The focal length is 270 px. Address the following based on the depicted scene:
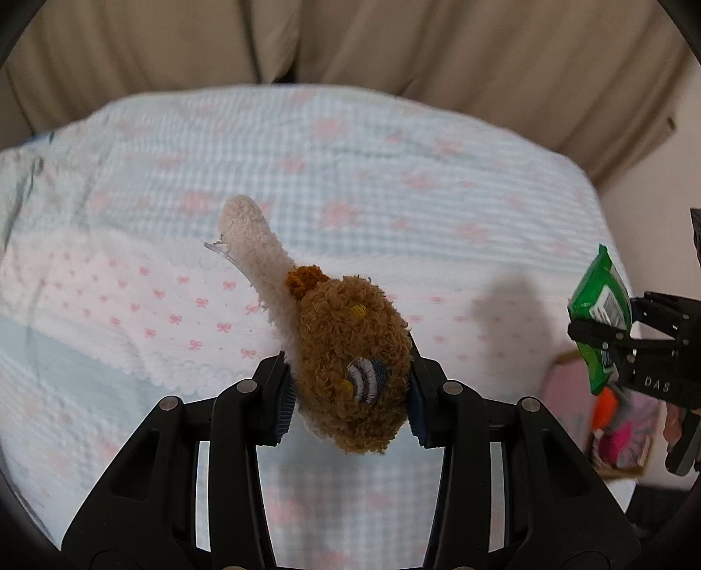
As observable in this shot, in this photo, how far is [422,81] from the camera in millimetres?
492

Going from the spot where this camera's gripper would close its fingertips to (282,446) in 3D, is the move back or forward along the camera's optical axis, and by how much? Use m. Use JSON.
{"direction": "forward", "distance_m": 0.076}

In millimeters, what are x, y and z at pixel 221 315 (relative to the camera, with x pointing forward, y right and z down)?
(254, -131, 46)

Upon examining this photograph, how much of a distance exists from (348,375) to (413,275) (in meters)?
0.240

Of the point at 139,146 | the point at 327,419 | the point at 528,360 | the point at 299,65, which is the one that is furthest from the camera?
the point at 299,65

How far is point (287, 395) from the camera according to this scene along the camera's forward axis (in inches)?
3.32

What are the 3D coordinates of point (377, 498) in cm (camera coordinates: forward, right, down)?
(19.2, 2.8, 22.0)

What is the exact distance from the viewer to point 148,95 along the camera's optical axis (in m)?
0.396

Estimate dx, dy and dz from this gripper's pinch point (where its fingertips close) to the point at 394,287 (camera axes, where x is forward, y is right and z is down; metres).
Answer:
(0.168, 0.051, -0.016)

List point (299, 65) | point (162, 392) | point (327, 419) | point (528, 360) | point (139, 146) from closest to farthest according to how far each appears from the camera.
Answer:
point (327, 419) → point (162, 392) → point (528, 360) → point (139, 146) → point (299, 65)

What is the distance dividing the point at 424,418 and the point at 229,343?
22.7cm

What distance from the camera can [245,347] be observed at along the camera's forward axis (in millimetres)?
245

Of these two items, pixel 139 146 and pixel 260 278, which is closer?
pixel 260 278

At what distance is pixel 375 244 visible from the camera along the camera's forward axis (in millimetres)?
318

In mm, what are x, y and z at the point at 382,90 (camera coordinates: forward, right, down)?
(503, 75, -403)

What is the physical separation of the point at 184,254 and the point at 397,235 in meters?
0.259

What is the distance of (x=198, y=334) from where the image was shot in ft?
0.795

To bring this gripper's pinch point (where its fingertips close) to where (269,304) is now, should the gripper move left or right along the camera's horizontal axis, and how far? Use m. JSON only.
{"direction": "left", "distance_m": 0.033}

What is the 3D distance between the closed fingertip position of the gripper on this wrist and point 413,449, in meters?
0.180

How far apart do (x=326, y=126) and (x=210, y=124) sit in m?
0.203

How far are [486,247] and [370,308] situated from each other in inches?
12.52

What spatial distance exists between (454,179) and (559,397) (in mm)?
358

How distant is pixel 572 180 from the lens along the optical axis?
1.501 feet

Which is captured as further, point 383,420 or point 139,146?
point 139,146

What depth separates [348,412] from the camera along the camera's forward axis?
8.1cm

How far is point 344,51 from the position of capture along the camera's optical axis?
15.43 inches

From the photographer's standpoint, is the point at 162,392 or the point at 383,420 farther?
the point at 162,392
